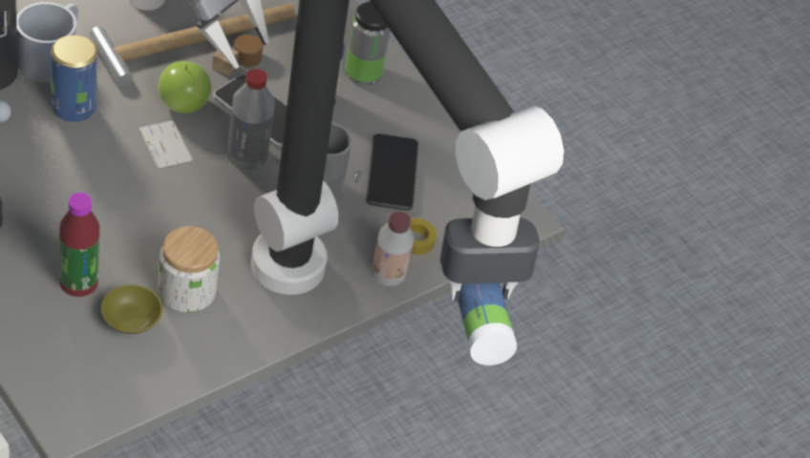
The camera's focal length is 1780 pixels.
Operator: I want the depth gap: how far behind the spot at pixel column 477, row 181 is the spot at pixel column 318, row 163?
Robot: ~41 cm.
Operator: The bottle at column 251, row 122 is how far from the camera?
Robot: ~256 cm.
Operator: What is the depth value of the spot at pixel column 303, row 260?
Robot: ~247 cm.
Operator: Which of the two, the spot at pixel column 310, row 39 or the spot at pixel column 395, row 146, is further from the camera?
Robot: The spot at pixel column 395, row 146.
Operator: Where along the depth axis is the bowl at column 132, row 308, counting from the camera?
Robot: ~243 cm.
Operator: Could you work out the distance between the bottle at column 251, row 122 and the bowl at column 132, row 308?
Robot: ~33 cm.
